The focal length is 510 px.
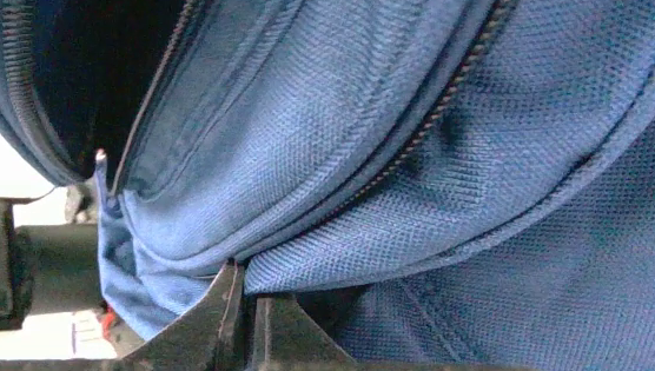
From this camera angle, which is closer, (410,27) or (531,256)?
(410,27)

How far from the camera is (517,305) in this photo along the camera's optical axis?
0.117 meters

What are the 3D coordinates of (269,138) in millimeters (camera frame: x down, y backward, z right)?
(-9, -101, -12)

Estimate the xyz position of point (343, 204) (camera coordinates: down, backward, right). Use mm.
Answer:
(4, -101, 3)

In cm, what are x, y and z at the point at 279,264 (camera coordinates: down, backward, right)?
(1.7, -11.0, -1.1)

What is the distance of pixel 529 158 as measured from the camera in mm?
82

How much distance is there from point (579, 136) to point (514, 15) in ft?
0.067

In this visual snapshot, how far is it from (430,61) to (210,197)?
0.065 meters

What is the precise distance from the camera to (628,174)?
0.102 meters

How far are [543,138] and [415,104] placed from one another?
20mm

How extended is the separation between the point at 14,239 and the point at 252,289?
260mm

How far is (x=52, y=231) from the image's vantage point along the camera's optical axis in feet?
1.061

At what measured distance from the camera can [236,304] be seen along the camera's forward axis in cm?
10.3

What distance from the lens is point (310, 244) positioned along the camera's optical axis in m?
0.105

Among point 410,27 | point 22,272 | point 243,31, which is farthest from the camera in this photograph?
point 22,272

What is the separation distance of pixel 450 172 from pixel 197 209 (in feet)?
0.224

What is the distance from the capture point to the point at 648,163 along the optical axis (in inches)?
3.94

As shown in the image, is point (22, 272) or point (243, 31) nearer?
point (243, 31)

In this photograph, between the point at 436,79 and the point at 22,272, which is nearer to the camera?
the point at 436,79

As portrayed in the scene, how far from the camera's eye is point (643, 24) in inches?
2.96

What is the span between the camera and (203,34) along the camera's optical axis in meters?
0.108

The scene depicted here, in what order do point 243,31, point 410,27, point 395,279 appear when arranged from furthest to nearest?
point 395,279
point 243,31
point 410,27

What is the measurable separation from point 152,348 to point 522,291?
7.9 cm
